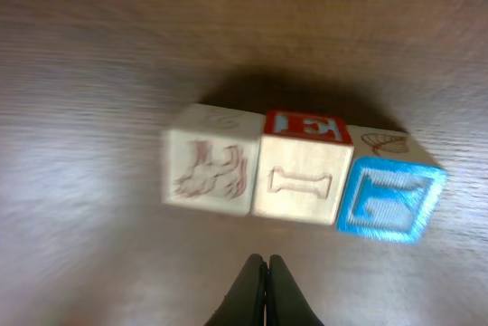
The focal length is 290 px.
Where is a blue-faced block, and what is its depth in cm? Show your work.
Location: (396, 180)
Endpoints: (347, 180), (441, 191)
Apparent size = √((441 − 347)² + (191 − 180)²) = 95 px
Actual size ≈ 2.9 cm
Distance from the camera = focal length × actual size ÷ apparent size = 290 × 2.9 ÷ 95 = 8.9 cm
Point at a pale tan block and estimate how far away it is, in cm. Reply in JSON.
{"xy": [211, 136], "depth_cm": 8.9}
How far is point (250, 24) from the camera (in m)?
0.101
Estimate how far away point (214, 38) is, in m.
0.104
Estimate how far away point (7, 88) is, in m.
0.119
